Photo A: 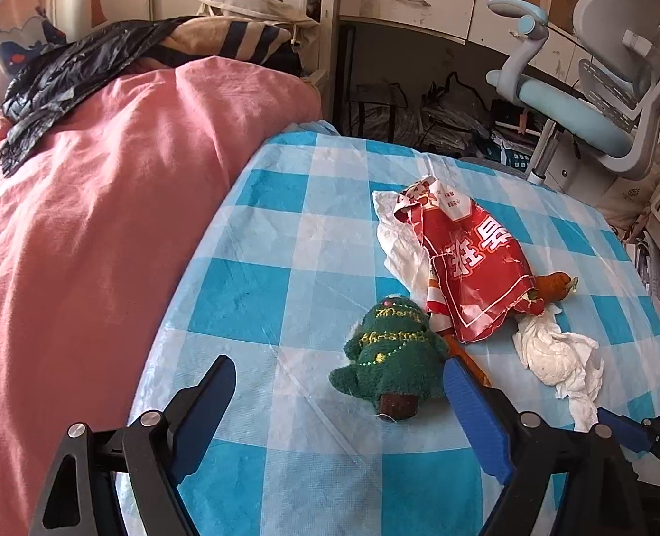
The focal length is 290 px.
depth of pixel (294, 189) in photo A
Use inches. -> 9.9
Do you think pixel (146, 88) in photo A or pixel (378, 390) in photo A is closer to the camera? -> pixel (378, 390) in photo A
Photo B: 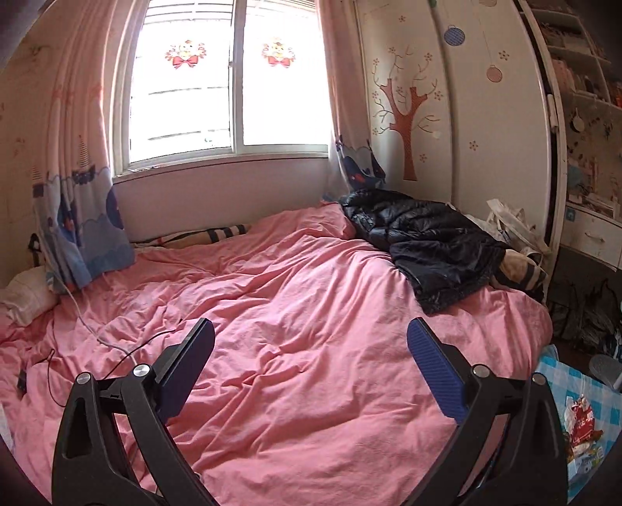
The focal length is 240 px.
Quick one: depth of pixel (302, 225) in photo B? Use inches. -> 44.3
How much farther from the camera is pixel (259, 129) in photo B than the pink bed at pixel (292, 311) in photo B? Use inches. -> 24.2
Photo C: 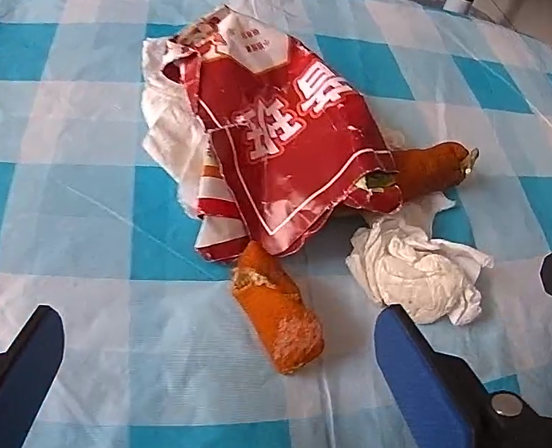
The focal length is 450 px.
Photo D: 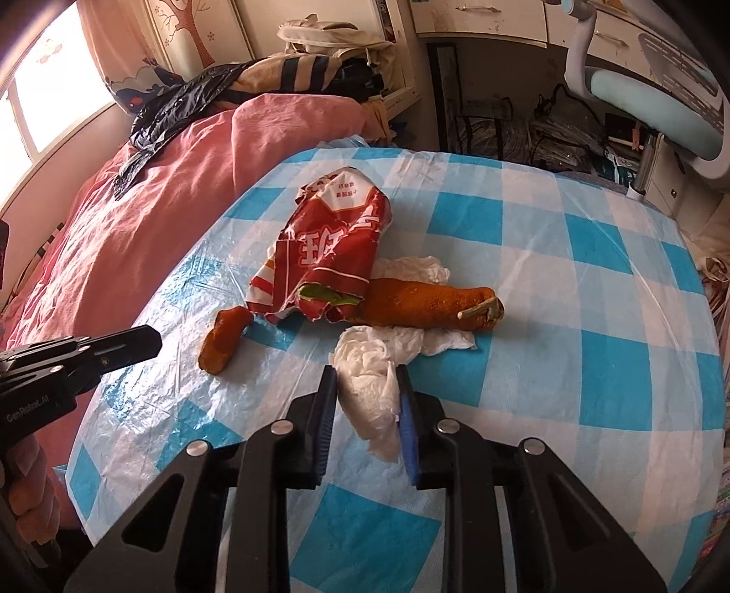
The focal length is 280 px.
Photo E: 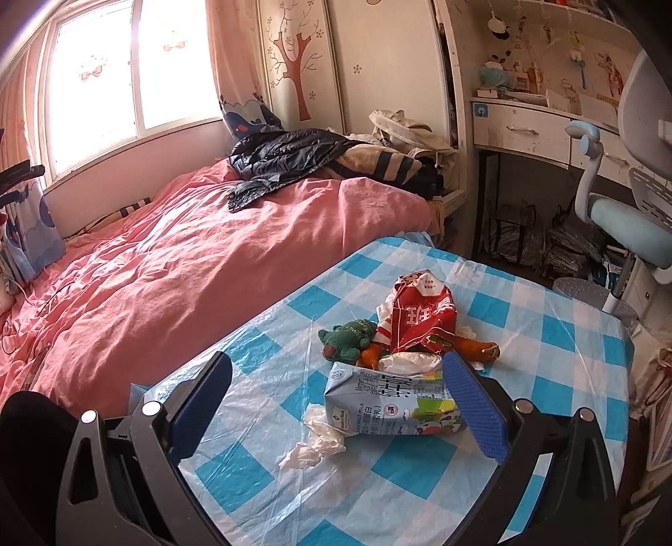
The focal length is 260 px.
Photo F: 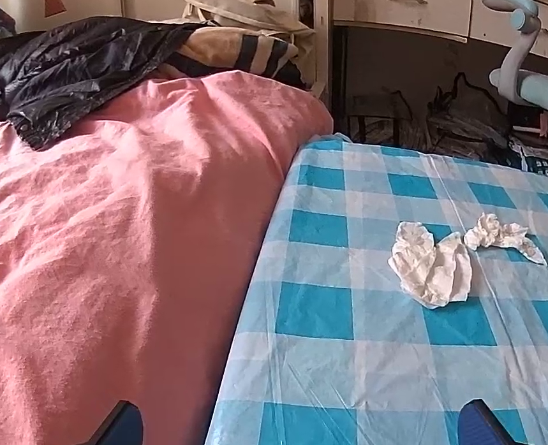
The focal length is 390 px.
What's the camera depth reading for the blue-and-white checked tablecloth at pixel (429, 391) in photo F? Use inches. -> 8.7
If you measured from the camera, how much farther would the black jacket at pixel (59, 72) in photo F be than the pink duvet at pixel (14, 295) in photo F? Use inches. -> 17.2
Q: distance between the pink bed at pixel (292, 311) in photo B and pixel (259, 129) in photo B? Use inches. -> 43.4
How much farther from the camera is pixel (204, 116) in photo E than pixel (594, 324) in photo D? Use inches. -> 44.6
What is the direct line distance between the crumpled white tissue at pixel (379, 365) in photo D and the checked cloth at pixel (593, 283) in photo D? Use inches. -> 6.1
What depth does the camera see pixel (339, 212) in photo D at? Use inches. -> 7.2
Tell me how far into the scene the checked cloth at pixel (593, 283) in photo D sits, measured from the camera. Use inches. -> 5.6
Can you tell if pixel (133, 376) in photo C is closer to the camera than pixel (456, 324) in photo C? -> yes
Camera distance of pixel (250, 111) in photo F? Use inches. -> 22.5
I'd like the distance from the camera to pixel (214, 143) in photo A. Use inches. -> 10.5
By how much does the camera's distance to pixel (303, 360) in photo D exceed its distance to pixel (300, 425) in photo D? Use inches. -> 2.9
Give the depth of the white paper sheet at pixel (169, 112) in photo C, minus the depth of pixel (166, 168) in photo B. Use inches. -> -32.1
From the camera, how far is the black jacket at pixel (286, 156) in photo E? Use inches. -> 30.3
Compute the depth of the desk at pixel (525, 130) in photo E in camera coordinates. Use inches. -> 25.2
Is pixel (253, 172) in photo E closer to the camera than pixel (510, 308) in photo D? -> no
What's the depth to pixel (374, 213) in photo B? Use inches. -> 43.4
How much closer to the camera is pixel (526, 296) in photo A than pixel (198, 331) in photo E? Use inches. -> 7.1
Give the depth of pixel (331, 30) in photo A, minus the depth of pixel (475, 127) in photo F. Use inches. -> -30.4
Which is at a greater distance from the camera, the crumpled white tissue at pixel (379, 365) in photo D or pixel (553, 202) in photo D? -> pixel (553, 202) in photo D
